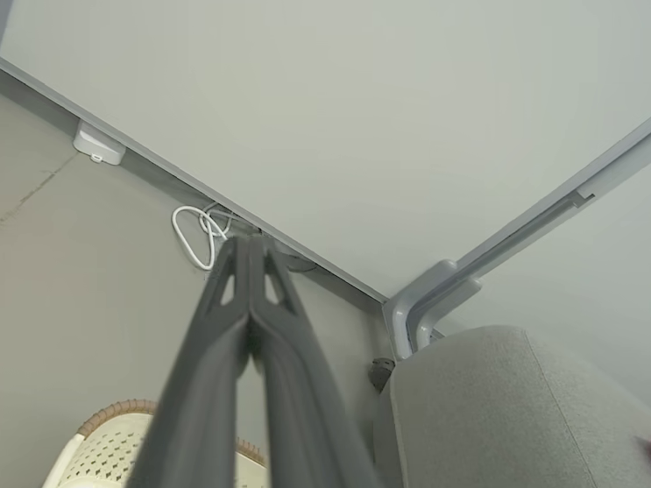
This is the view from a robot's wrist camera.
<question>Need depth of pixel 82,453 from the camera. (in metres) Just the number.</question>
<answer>0.377</answer>
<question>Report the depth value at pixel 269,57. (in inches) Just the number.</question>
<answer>26.5</answer>
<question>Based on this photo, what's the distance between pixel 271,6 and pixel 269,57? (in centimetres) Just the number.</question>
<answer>7.6</answer>
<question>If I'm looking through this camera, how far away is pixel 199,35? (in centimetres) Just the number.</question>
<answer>64.7</answer>
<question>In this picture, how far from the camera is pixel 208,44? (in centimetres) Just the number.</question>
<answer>65.6</answer>
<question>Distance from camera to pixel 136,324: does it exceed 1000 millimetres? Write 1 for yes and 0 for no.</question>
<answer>0</answer>
